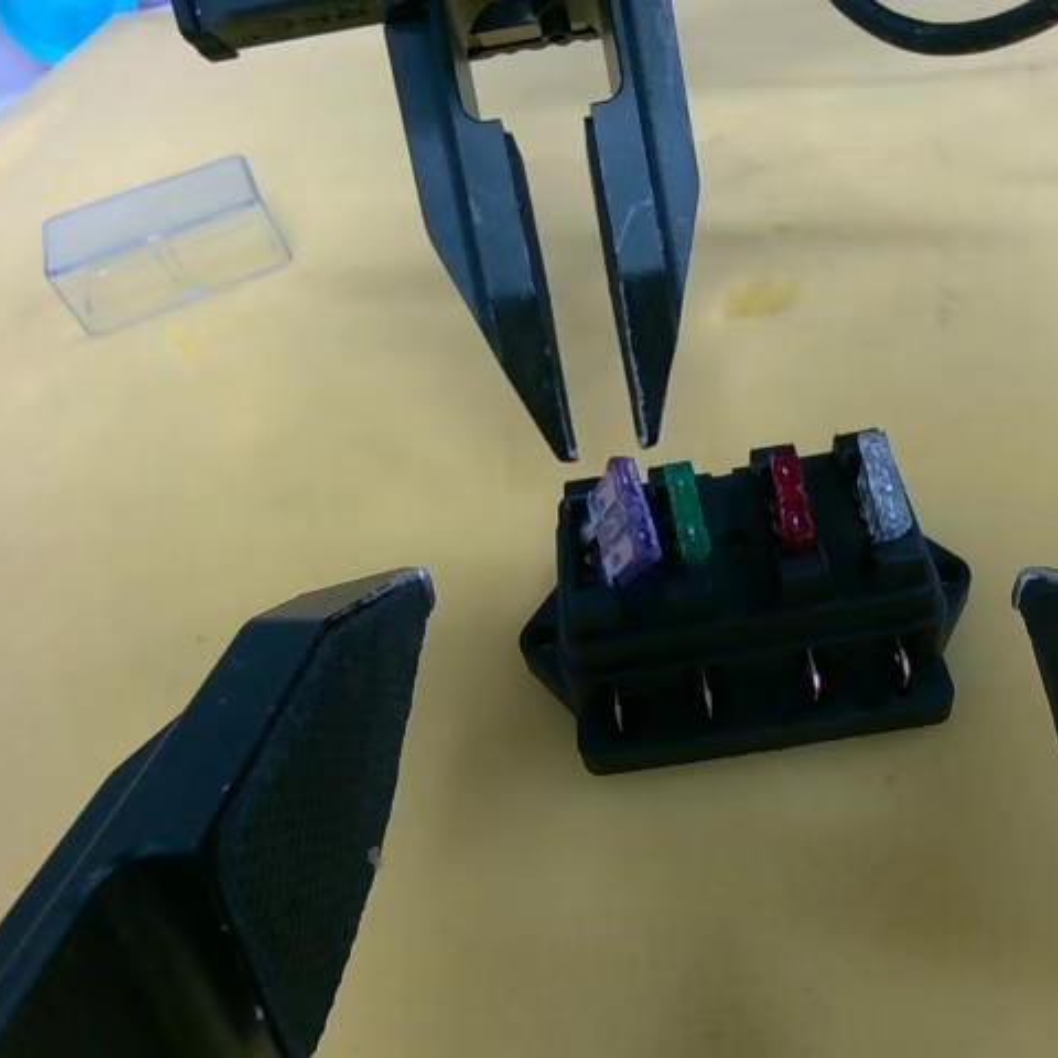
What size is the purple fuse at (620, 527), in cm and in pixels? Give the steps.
Real size ~ 1.9 cm
Edge pixels: (604, 474), (636, 579)
Apparent size = sqrt((636 - 604)**2 + (579 - 474)**2) = 110 px
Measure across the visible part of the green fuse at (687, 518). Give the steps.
Real size ~ 1.7 cm
Edge pixels: (676, 465), (698, 566)
Apparent size = sqrt((698 - 676)**2 + (566 - 465)**2) = 103 px
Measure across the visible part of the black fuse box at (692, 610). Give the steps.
Real size ~ 8.2 cm
Edge pixels: (522, 638), (966, 566)
Apparent size = sqrt((966 - 522)**2 + (638 - 566)**2) = 450 px
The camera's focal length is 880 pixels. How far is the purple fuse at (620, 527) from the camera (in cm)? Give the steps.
Depth = focal length * real size / apparent size = 880 * 1.9 / 110 = 15.2 cm
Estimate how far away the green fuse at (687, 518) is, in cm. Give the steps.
Depth = focal length * real size / apparent size = 880 * 1.7 / 103 = 14.5 cm
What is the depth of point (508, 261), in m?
0.137
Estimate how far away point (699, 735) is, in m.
0.144
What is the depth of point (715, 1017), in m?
0.121
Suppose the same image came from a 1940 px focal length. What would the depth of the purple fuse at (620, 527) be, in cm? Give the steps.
Depth = focal length * real size / apparent size = 1940 * 1.9 / 110 = 33.5 cm
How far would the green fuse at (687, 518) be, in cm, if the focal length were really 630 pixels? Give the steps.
Depth = focal length * real size / apparent size = 630 * 1.7 / 103 = 10.4 cm
